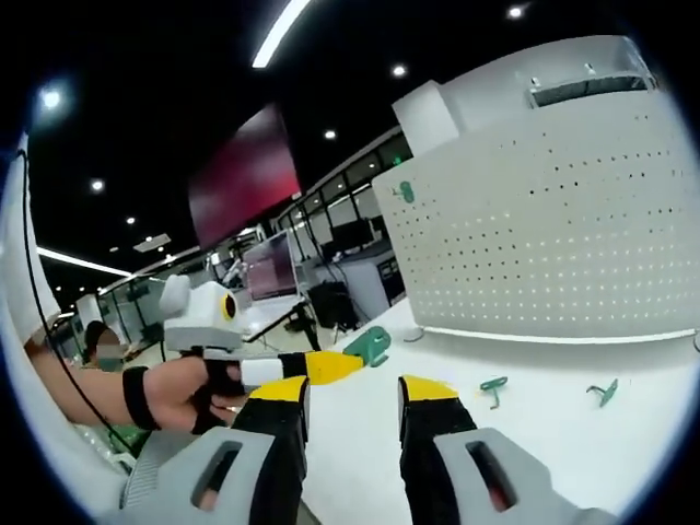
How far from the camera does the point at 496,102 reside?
172.5 cm

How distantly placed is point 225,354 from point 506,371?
38.3cm

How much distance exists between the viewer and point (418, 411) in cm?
7.1

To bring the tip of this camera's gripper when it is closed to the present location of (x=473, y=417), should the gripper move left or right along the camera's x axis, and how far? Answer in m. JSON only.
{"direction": "right", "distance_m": 0.150}

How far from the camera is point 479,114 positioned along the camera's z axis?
6.406ft

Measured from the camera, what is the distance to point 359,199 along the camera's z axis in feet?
15.092

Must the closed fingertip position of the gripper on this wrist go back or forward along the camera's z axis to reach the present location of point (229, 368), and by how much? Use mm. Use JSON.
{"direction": "forward", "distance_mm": 20}

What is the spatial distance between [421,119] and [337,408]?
298.2 centimetres

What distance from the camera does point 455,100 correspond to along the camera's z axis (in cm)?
207.6

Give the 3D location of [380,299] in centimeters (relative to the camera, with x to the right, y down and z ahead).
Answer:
(28.1, 30.3, 244.9)

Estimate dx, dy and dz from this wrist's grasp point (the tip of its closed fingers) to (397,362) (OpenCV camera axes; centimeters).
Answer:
(7.9, 13.4, 31.7)

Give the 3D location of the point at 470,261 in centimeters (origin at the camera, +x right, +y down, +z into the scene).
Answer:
(21.1, -1.6, 38.0)

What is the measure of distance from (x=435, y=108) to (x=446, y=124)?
0.810ft

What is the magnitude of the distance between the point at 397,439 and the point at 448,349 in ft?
0.739

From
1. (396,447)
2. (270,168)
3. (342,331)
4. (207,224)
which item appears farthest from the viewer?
(342,331)

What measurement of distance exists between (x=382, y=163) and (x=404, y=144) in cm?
59.1

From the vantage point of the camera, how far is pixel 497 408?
229 millimetres

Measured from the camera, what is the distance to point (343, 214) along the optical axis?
5.056 meters

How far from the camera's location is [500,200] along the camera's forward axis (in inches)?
11.67

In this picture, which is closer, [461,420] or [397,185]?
[461,420]

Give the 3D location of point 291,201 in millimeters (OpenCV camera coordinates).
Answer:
(-183, -203, 644)

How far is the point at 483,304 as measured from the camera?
38.4cm

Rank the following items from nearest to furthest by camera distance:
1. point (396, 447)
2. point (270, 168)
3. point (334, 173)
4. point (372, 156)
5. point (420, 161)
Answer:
point (396, 447) → point (420, 161) → point (270, 168) → point (372, 156) → point (334, 173)

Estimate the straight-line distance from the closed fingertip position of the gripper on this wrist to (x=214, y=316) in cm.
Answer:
13.9

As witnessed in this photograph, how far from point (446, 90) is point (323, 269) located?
2927 mm

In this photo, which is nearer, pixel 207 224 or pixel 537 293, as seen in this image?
pixel 537 293

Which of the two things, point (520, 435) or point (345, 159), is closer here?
point (520, 435)
